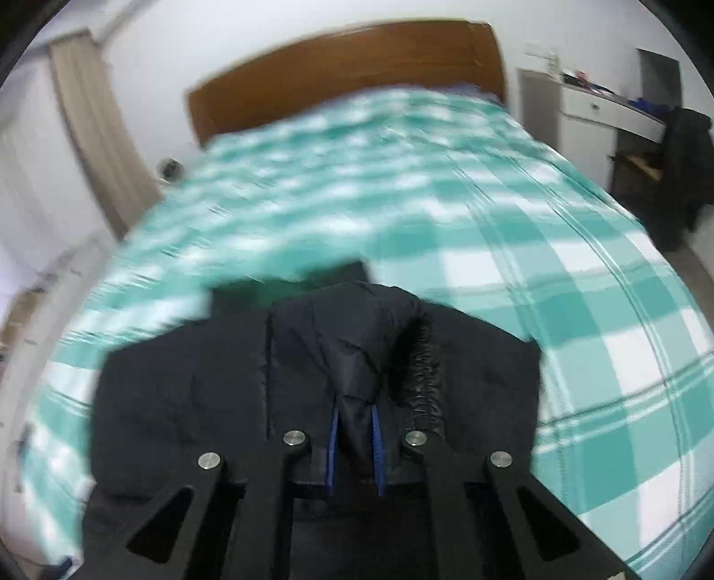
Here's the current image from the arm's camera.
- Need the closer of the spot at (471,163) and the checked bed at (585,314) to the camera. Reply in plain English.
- Going with the checked bed at (585,314).
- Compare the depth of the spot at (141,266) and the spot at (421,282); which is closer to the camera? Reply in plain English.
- The spot at (421,282) is nearer.
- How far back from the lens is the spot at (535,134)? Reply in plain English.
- 1.173 metres.
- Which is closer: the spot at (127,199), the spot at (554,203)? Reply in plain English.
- Going with the spot at (554,203).
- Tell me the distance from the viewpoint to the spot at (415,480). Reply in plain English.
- The spot at (415,480) sits about 0.060 metres away.
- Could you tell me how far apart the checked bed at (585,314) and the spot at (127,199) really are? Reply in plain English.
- Approximately 2.391 metres.
